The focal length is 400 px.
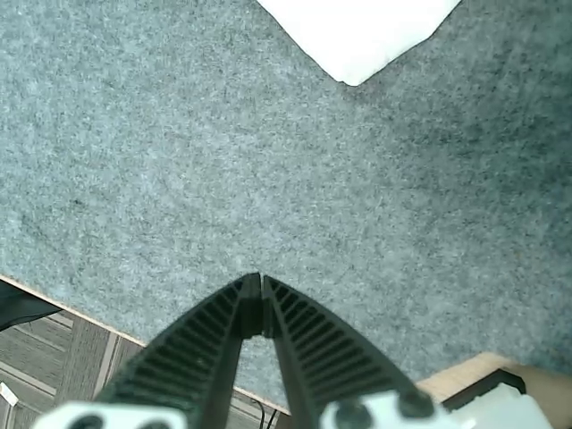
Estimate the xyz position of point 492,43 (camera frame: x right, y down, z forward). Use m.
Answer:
(0.105, -0.086, 0.203)

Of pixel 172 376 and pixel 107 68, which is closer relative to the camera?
pixel 172 376

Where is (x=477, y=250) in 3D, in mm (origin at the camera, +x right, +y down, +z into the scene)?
(106, 19, 221)

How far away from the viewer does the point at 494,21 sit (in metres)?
0.201

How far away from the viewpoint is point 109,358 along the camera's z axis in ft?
3.401

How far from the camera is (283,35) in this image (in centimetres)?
22.3

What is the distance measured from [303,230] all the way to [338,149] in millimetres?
51

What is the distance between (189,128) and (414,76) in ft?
0.431

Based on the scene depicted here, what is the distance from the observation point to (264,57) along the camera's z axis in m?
0.228

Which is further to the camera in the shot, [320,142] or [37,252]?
[37,252]

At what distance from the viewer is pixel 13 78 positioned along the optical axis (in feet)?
0.866

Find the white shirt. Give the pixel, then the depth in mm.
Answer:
(357, 30), 208 mm

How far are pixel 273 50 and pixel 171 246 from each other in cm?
13.5

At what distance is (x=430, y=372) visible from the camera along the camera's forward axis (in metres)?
0.237

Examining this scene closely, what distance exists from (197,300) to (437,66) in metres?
0.198

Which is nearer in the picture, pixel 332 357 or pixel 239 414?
pixel 332 357

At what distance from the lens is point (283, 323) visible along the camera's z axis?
10.5 cm

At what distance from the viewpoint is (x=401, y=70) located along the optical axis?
214 millimetres
